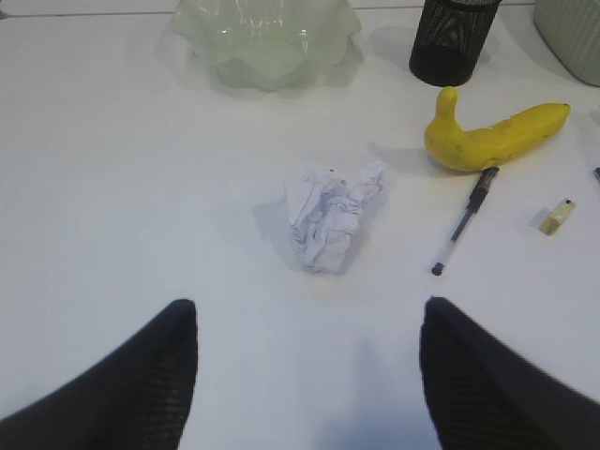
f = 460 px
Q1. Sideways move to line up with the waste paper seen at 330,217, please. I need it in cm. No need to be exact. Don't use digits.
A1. right by two centimetres

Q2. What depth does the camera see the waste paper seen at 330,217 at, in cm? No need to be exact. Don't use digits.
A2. thirty-eight centimetres

